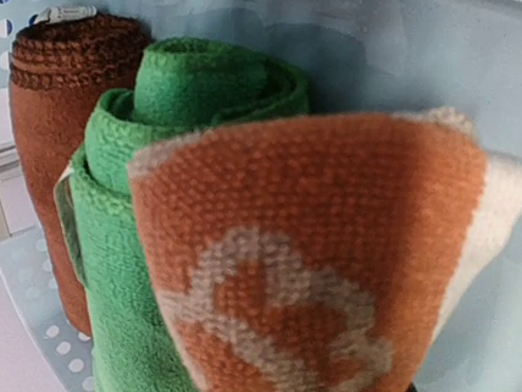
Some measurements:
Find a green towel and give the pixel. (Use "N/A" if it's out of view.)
(190, 100)
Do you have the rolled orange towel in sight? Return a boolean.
true
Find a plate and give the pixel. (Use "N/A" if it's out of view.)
N/A
